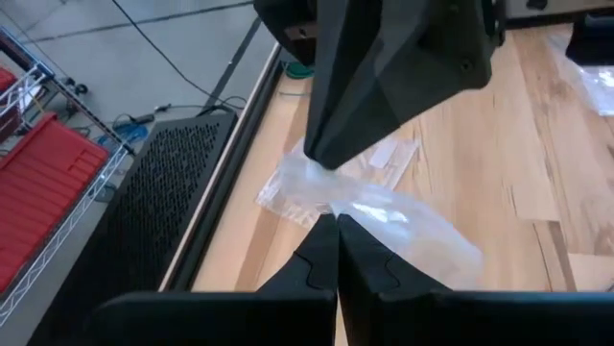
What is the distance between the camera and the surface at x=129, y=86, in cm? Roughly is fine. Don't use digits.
two hundred thirty-seven centimetres
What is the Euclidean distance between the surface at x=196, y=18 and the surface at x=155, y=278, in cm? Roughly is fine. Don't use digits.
two hundred eighty-six centimetres
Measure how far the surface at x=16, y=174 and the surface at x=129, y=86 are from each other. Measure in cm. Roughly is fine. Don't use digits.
one hundred sixty-nine centimetres
